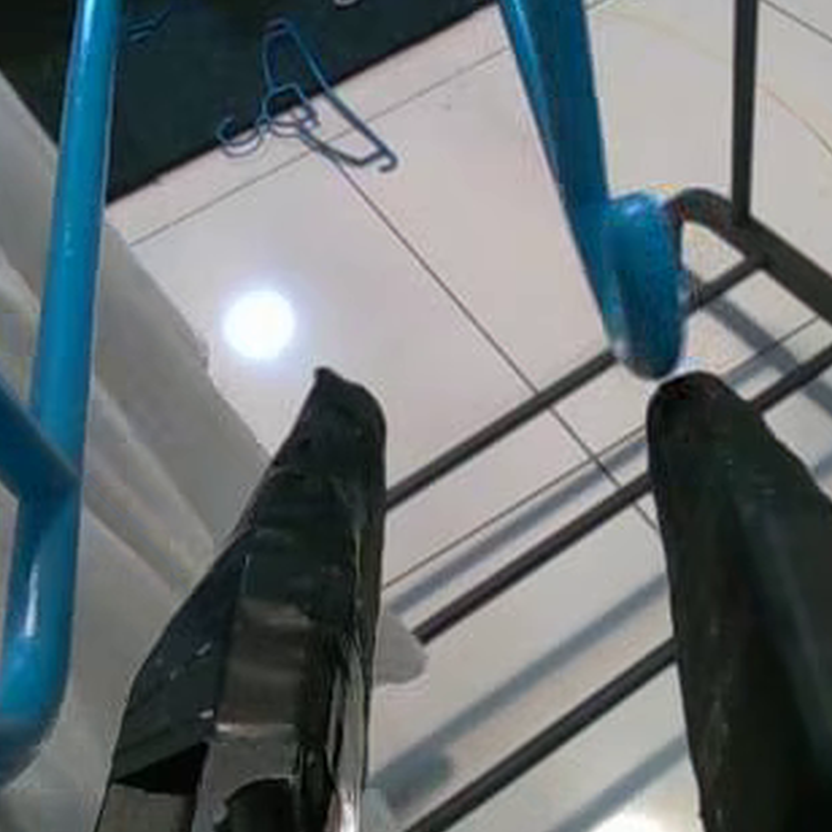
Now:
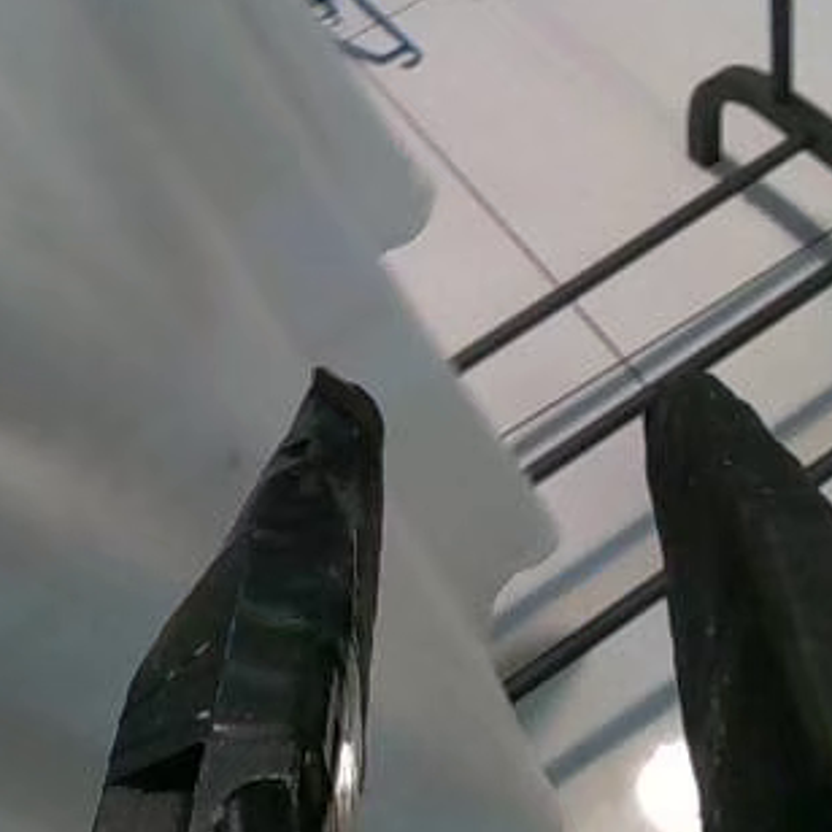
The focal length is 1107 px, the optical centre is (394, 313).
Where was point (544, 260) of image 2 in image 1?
[522, 367]
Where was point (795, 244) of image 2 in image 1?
[751, 353]
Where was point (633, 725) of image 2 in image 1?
[611, 808]
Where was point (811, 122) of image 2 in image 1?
[768, 245]
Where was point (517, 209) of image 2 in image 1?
[492, 312]
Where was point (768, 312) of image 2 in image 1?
hidden
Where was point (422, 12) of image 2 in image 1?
[398, 119]
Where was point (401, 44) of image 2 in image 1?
[378, 149]
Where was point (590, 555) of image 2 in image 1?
[566, 644]
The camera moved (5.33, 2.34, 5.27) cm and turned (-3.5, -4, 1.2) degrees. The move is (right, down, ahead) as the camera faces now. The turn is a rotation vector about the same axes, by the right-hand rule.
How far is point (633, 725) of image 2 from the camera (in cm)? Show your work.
In image 1: (611, 808)
Lens distortion: small
Corrected for the turn = (611, 808) rotated by (3.5, 4, -1.2) degrees = (696, 731)
Shift in x = 696 - 633 = 63 px
Pixels from centre = 696 - 394 = 302 px
Depth = (focal length * move right - pixels from centre * move ahead) / shift = (1107 * 5.33 - 302 * 5.27) / 63 = (5900.31 - 1591.54) / 63 = 4308.77 / 63 = 68.4 cm
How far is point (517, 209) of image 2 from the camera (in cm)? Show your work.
In image 1: (492, 312)
Lens distortion: small
Corrected for the turn = (492, 312) rotated by (3.5, 4, -1.2) degrees = (570, 241)
Shift in x = 570 - 517 = 53 px
Pixels from centre = 570 - 394 = 176 px
Depth = (focal length * move right - pixels from centre * move ahead) / shift = (1107 * 5.33 - 176 * 5.27) / 53 = (5900.31 - 927.52) / 53 = 4972.79 / 53 = 93.8 cm
